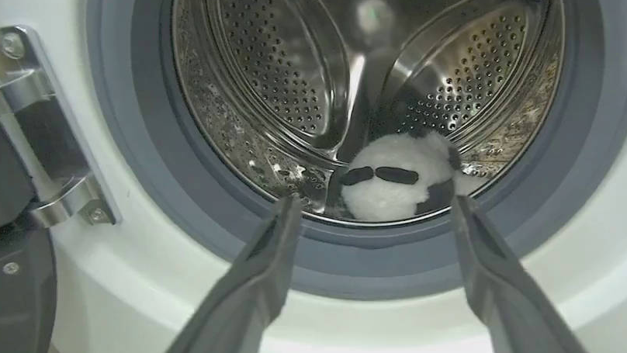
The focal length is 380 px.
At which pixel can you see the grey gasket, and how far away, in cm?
[136,132], 27.3 cm

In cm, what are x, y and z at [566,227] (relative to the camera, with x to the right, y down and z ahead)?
(18.9, 3.9, 25.6)

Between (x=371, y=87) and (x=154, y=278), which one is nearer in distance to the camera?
(x=154, y=278)

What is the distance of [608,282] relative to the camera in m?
0.26

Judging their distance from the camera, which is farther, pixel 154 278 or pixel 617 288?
pixel 154 278

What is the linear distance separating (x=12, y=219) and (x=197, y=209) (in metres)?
0.10

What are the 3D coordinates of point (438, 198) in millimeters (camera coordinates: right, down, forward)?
(146, 26, 430)

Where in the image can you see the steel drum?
(278, 56)

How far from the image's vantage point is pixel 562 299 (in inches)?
11.19

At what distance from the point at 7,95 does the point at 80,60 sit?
0.04 metres

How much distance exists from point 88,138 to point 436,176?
34.5 centimetres

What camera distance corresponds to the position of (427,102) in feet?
1.96

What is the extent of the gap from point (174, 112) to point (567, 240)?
0.33 metres

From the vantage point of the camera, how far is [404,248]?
13.35 inches

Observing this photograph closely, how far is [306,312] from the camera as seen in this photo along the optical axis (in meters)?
0.34

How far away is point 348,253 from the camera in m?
0.35

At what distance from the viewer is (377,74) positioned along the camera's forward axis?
1.954 feet

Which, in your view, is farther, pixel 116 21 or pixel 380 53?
pixel 380 53

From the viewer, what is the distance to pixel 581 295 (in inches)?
10.88
